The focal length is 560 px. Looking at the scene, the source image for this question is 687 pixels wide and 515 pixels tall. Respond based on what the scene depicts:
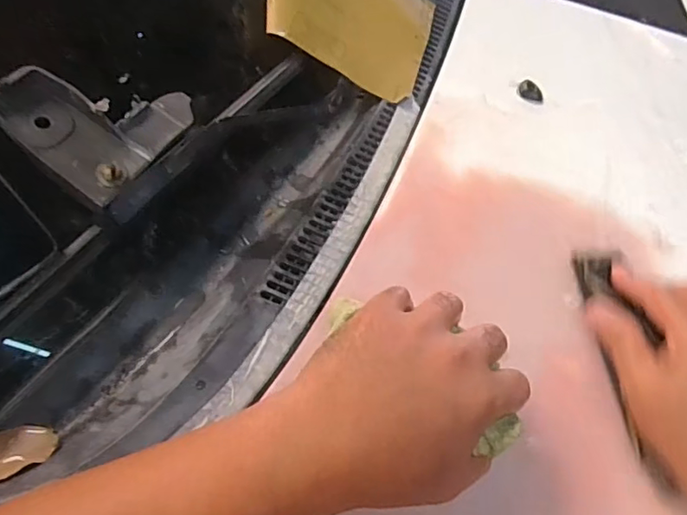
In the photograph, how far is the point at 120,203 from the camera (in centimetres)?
32.6

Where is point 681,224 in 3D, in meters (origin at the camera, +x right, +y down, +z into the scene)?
(0.290, -0.029, 0.504)

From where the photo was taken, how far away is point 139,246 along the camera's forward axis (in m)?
0.351

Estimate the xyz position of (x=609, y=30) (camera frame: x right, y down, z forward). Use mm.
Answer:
(278, -239, 601)

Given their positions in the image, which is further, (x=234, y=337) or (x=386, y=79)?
(x=386, y=79)

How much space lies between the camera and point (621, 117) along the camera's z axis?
21.34 inches

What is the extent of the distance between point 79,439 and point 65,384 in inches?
1.28

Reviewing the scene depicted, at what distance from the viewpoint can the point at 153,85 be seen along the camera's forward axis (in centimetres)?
38.1

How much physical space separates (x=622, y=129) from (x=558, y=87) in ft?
0.235

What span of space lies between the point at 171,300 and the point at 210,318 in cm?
3.1

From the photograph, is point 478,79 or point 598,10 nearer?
point 478,79

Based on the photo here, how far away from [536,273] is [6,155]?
0.367m

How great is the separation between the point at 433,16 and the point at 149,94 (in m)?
0.295

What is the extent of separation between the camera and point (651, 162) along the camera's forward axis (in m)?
0.530

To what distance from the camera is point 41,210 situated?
31.0 centimetres

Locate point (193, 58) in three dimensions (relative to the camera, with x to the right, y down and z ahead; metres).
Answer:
(-0.115, -0.151, 0.413)

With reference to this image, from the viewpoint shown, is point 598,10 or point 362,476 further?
point 598,10

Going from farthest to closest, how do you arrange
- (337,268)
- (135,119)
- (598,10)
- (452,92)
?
1. (598,10)
2. (452,92)
3. (337,268)
4. (135,119)

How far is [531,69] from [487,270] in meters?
0.222

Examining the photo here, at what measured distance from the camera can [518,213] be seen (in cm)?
45.2

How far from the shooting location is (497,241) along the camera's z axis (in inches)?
17.13

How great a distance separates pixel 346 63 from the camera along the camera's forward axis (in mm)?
455

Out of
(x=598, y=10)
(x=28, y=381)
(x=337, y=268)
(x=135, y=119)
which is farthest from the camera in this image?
(x=598, y=10)
